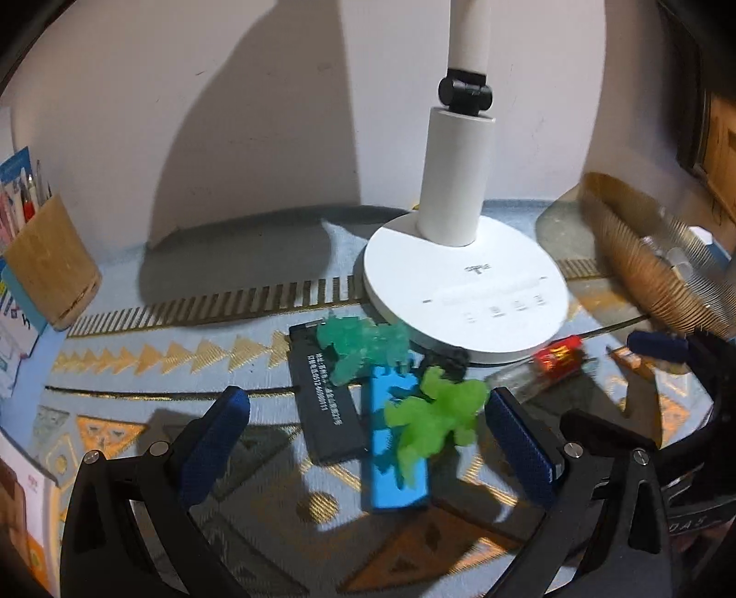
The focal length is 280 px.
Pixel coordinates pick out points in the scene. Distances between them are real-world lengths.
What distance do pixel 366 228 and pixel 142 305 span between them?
216 millimetres

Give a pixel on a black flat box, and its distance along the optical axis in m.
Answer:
(322, 396), 0.129 m

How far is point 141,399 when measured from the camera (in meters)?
0.132

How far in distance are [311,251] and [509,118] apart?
22.8 centimetres

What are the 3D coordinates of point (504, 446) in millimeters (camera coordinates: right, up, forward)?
(51, -51, 85)

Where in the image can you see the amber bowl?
(653,272)

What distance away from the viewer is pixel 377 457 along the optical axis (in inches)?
4.26

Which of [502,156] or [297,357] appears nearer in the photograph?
[297,357]

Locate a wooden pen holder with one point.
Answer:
(50, 262)

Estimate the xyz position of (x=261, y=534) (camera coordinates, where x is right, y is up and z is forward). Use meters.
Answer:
(-0.047, -0.103, 0.090)

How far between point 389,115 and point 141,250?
0.289 meters

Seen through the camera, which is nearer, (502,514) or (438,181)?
(502,514)

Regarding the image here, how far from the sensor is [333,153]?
8.64 inches

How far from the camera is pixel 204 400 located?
0.450 ft

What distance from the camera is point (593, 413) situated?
0.400 ft

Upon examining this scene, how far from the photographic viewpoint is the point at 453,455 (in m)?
0.118

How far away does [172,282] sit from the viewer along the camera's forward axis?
20.9cm

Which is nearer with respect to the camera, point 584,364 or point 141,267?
point 584,364

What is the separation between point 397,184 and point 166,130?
0.226 meters

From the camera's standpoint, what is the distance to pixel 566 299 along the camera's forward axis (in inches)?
6.51
